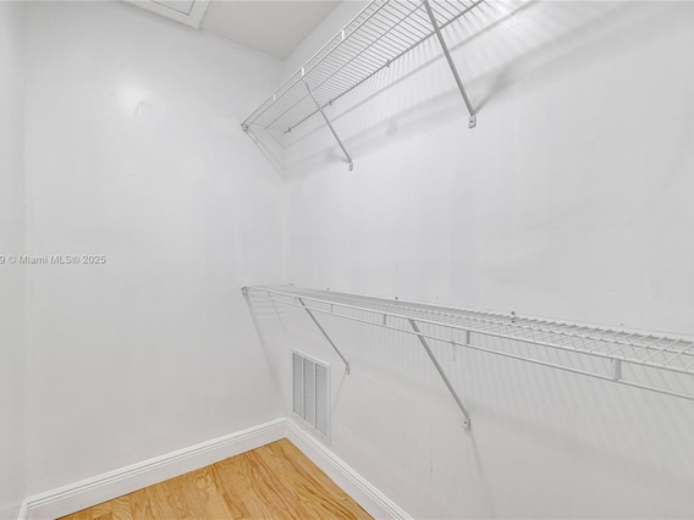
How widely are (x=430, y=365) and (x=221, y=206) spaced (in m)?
1.45

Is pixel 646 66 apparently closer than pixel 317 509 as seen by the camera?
Yes

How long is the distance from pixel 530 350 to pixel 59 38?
2276mm

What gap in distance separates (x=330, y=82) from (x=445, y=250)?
1.05 m

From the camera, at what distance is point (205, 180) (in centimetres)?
180

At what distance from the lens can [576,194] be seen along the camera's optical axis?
2.72ft

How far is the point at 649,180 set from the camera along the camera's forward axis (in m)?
0.72

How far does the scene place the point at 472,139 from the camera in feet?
3.45

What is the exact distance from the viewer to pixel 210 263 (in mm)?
1819

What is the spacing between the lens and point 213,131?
183 centimetres

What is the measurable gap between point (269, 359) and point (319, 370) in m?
0.44

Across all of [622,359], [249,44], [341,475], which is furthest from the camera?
[249,44]

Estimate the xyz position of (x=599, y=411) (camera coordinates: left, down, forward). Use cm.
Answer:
(-62, 37, 79)

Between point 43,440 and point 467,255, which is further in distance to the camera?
point 43,440

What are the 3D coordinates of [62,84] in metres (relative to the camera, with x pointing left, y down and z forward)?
(1.30, -0.80, 1.40)

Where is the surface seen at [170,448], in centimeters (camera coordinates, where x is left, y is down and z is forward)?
(96, 102, 168)

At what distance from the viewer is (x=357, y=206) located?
1512 millimetres

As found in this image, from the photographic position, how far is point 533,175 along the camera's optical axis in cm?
91

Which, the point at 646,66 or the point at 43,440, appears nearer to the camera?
the point at 646,66

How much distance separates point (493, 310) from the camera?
3.27 feet

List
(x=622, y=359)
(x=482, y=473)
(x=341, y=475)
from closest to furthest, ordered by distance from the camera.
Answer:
(x=622, y=359) → (x=482, y=473) → (x=341, y=475)

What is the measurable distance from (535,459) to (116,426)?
1819 millimetres

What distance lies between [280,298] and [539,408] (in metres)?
1.51
